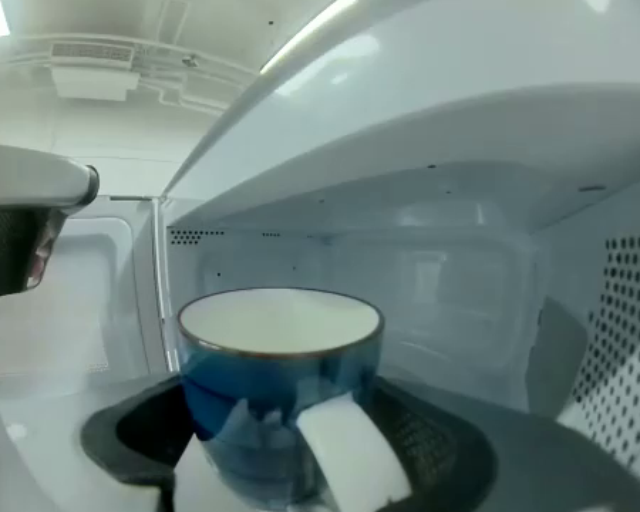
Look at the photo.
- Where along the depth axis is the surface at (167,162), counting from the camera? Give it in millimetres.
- It's about 2281 mm away.
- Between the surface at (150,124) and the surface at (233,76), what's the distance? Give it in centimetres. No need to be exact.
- Around 134 cm, point to point.
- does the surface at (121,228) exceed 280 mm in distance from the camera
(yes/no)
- No
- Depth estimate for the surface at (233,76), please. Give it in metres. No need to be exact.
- The camera is 2.33 m from the surface at (233,76).
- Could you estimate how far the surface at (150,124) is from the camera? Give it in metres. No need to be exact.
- Depth: 2.05 m.
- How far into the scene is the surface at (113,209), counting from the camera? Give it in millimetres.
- I'd estimate 143 mm.
